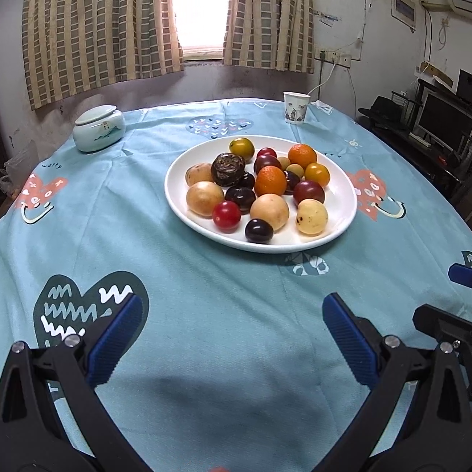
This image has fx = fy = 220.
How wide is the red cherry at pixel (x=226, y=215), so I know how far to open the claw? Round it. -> 3 centimetres
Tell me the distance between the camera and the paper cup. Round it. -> 49 centimetres
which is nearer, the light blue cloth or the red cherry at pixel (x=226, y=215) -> the light blue cloth
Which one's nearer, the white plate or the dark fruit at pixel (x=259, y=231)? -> the dark fruit
